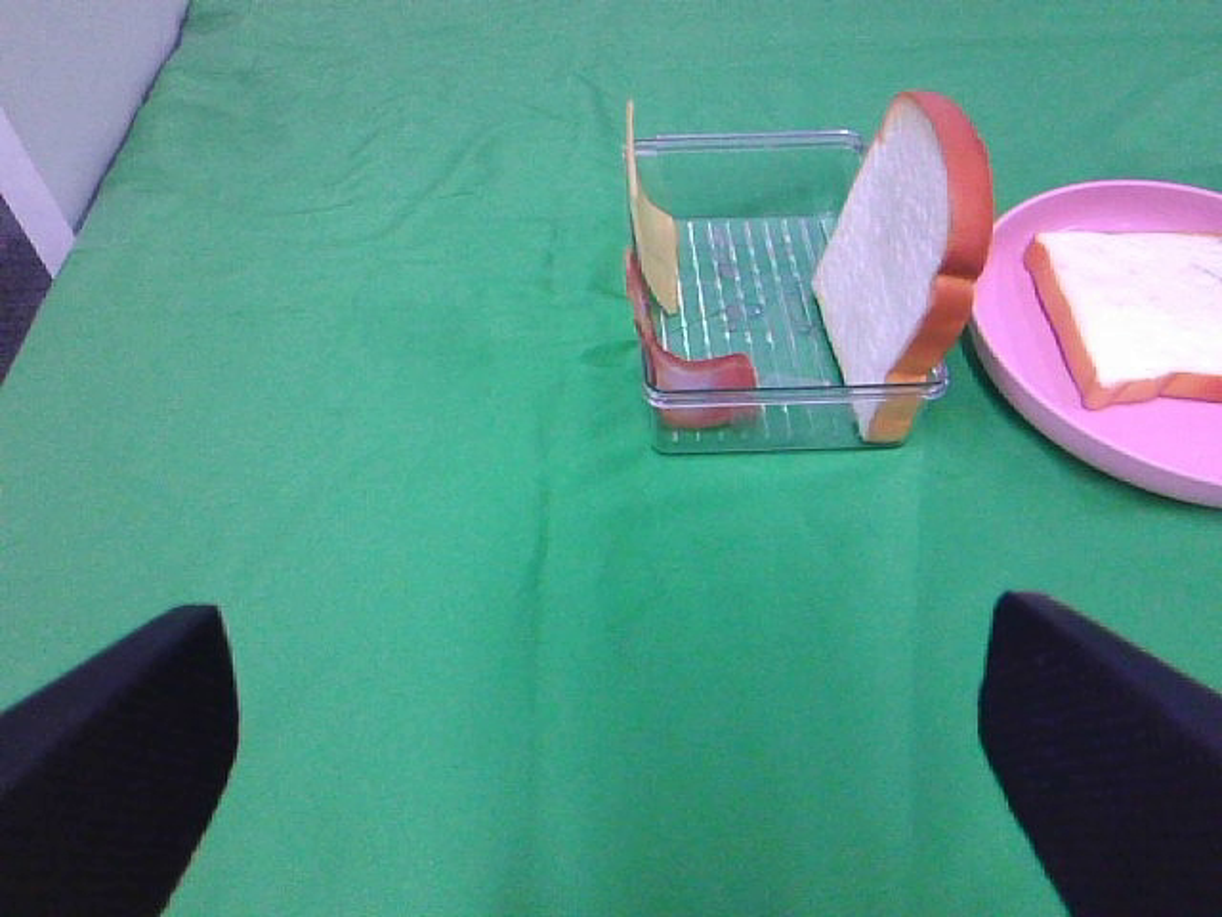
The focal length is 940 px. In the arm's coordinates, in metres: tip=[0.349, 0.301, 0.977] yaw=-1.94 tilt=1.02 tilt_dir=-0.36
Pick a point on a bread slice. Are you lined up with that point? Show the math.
Bread slice: pixel (1131, 300)
Going straight down, the gripper lands: below the image
Offset right in the image ≈ 0.259 m
Offset up in the image ≈ 0.283 m
Image right, in the arm's axes = (cos(yaw), sin(yaw)) = (cos(-1.94), sin(-1.94)) = (-0.361, -0.933)
Image up, in the arm's axes = (-sin(yaw), cos(yaw)) = (0.933, -0.361)
Move = offset right * image right + offset up * image up = 0.259 * (-0.361, -0.933) + 0.283 * (0.933, -0.361) = (0.171, -0.344) m
New position = tip + move = (0.349, 0.301) + (0.171, -0.344) = (0.520, -0.043) m
Length of the move = sqrt(0.171^2 + (-0.344)^2) = 0.384 m
Lined up (within 0.02 m)? 0.384 >= 0.02, so no
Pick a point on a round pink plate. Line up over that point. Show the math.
Round pink plate: pixel (1159, 444)
Going straight down, the gripper lands: below the image
Offset right in the image ≈ 0.261 m
Offset up in the image ≈ 0.212 m
Image right, in the arm's axes = (cos(yaw), sin(yaw)) = (cos(-1.94), sin(-1.94)) = (-0.361, -0.933)
Image up, in the arm's axes = (-sin(yaw), cos(yaw)) = (0.933, -0.361)
Move = offset right * image right + offset up * image up = 0.261 * (-0.361, -0.933) + 0.212 * (0.933, -0.361) = (0.104, -0.320) m
New position = tip + move = (0.349, 0.301) + (0.104, -0.320) = (0.453, -0.019) m
Length of the move = sqrt(0.104^2 + (-0.320)^2) = 0.336 m
Lined up to begin with (within 0.02 m)? 0.336 >= 0.02, so no
